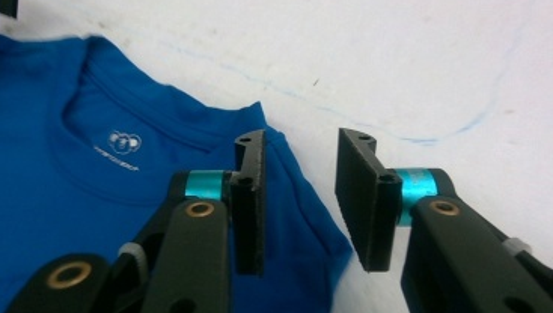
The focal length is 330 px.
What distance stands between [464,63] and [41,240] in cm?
21.0

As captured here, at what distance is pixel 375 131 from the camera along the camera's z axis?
147mm

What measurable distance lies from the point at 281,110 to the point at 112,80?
0.318 feet

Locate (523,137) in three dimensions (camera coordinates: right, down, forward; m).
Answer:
(0.103, -0.008, 0.137)

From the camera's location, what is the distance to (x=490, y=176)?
130 millimetres

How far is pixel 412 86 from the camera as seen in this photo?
0.519 ft

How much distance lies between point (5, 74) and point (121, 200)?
13.2cm

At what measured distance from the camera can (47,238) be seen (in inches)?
5.31

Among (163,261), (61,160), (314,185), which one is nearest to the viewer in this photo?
(163,261)

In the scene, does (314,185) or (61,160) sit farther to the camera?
(61,160)

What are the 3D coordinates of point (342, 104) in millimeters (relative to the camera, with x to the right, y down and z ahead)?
(32, -25, 157)

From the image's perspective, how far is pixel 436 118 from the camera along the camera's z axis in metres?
0.147

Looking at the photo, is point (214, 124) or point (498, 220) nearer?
point (498, 220)

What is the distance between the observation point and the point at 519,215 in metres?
0.121

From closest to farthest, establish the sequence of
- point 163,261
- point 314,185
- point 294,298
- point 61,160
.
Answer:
1. point 163,261
2. point 294,298
3. point 314,185
4. point 61,160

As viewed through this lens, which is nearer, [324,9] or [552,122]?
[552,122]

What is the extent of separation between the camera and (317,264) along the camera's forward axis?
112 mm

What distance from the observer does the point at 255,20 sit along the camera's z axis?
200 mm

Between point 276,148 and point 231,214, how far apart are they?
0.203ft

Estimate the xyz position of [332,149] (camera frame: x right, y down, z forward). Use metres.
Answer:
(0.024, -0.003, 0.145)

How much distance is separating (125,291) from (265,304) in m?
0.051

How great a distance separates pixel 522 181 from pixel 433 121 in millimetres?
41

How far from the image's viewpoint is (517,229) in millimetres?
118
